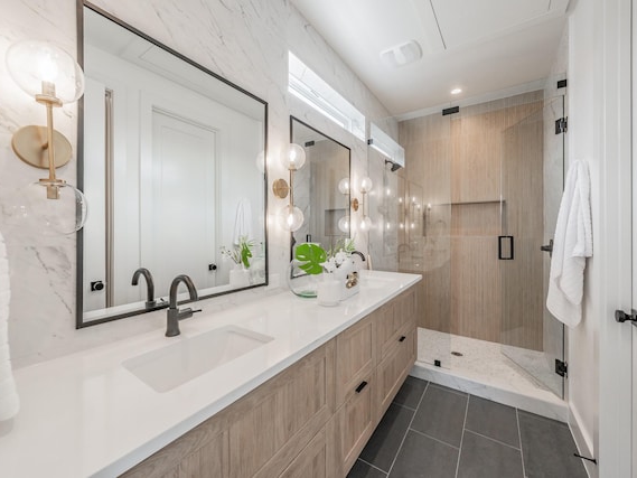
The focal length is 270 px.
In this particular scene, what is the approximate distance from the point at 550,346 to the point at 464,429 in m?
1.17

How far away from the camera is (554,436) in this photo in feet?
5.44

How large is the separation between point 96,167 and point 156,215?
10.0 inches

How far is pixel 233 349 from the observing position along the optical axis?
116 centimetres

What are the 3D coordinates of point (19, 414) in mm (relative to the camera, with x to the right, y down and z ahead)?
(-674, 397, 623)

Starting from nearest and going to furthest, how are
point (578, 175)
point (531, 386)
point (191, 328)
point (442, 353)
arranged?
point (191, 328)
point (578, 175)
point (531, 386)
point (442, 353)

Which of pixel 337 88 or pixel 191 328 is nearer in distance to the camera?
pixel 191 328

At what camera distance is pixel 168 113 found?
1.18 meters

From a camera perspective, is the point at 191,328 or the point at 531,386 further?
the point at 531,386

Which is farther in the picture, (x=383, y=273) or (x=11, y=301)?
(x=383, y=273)

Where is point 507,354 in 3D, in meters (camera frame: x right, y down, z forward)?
(1.82, 1.10, 2.51)

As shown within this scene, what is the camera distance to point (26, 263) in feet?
2.69

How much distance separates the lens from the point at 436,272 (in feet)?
9.41

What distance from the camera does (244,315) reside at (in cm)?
132

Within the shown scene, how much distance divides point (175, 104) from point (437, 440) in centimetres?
235

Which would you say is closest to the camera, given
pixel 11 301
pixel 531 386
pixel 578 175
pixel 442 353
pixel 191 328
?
pixel 11 301

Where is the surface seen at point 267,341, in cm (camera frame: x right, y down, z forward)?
(-20, 41, 107)

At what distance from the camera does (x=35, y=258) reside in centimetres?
83

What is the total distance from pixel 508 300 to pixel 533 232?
731 millimetres

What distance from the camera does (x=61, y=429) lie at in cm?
58

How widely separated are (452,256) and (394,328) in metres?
1.78

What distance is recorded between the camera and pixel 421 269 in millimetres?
2866

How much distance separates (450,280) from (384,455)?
2053mm
